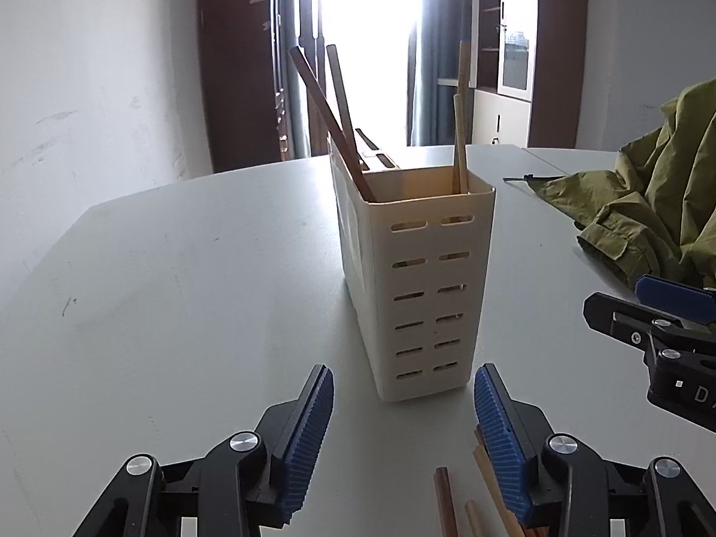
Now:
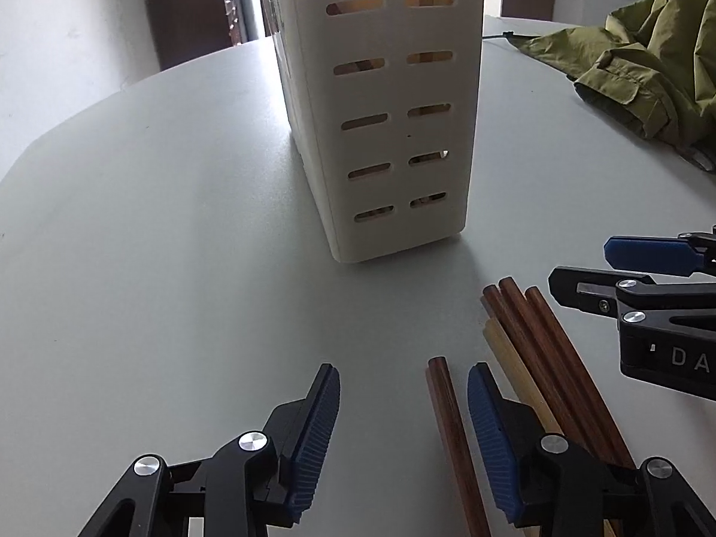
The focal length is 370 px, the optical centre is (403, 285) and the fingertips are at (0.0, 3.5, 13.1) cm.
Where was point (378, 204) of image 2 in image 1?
[412, 346]
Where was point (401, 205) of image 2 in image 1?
[428, 347]
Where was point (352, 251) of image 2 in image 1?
[393, 390]
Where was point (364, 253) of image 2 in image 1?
[401, 394]
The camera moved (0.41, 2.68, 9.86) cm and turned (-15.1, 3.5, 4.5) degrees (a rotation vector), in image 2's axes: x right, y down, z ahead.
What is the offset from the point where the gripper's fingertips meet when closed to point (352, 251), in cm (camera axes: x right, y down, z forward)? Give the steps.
Match in image 1: (393, 390)
Lens distortion: too large to triangulate
Estimated depth ≈ 18.0 cm
Right of the camera = (x - centre x) · depth / focal length = (352 - 403) · 18.0 / 370 = -2.5 cm
Down from the camera = (y - centre y) · depth / focal length = (251 - 285) · 18.0 / 370 = -1.7 cm
Offset = (right, down, depth) - fingertips = (-2.5, -1.7, 18.0) - (0.0, 3.5, 13.1) = (-2.5, -5.2, 4.9) cm
Would the fingertips close on that exact spot? no
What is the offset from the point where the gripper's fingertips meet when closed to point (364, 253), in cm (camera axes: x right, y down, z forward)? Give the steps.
Match in image 1: (401, 394)
Lens distortion: too large to triangulate
Estimated depth ≈ 18.3 cm
Right of the camera = (x - centre x) · depth / focal length = (364 - 403) · 18.3 / 370 = -1.9 cm
Down from the camera = (y - centre y) · depth / focal length = (253 - 285) · 18.3 / 370 = -1.6 cm
Offset = (right, down, depth) - fingertips = (-1.9, -1.6, 18.3) - (0.0, 3.5, 13.1) = (-1.9, -5.1, 5.2) cm
Would the fingertips close on that exact spot? no
